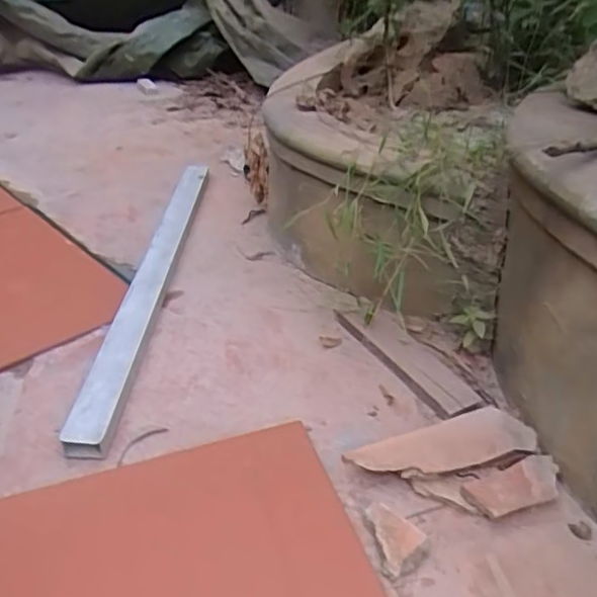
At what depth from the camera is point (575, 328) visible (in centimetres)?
62.6

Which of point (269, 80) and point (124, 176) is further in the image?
point (269, 80)

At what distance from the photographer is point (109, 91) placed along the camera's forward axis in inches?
92.17

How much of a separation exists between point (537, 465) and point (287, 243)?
57.4 cm

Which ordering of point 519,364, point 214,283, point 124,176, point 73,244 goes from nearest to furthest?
point 519,364 < point 214,283 < point 73,244 < point 124,176

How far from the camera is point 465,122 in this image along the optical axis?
44.20 inches

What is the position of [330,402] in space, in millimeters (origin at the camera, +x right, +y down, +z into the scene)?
(40, 131, 796)

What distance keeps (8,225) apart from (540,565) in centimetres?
114.0

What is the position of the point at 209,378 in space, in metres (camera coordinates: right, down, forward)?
(-0.118, 0.107, 0.841)

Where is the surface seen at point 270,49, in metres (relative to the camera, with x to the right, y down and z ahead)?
(-0.095, -0.848, 2.150)

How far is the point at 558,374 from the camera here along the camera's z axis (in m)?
0.669

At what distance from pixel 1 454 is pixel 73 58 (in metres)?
2.187

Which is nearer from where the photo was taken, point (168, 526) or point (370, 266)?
point (168, 526)

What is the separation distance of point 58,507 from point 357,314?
464mm

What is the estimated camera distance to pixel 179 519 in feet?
2.116

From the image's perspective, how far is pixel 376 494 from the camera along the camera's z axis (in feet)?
2.218

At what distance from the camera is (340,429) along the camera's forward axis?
0.755 meters

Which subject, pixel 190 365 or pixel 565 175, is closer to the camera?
pixel 565 175

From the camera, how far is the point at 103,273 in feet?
3.656

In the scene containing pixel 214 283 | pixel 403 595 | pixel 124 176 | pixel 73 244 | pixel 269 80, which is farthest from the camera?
pixel 269 80

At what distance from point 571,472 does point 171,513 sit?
1.381ft

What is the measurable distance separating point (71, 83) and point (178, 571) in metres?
2.262

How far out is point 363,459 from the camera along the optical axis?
0.675 meters
